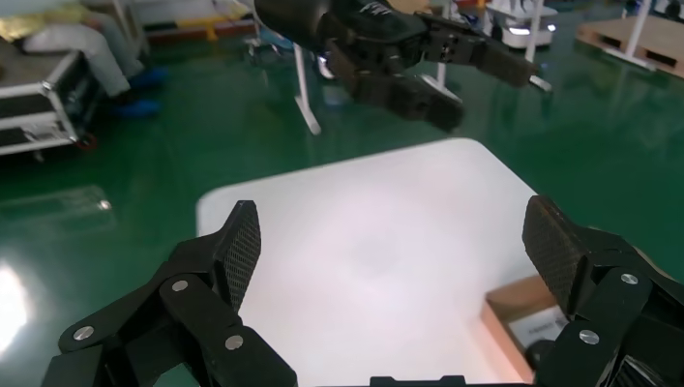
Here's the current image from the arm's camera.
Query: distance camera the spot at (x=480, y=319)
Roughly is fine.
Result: Around 22 inches
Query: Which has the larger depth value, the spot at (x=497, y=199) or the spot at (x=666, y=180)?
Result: The spot at (x=666, y=180)
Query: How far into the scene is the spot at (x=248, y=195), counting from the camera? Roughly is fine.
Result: Around 31 inches
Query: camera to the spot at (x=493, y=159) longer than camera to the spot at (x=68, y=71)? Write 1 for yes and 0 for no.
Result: 0
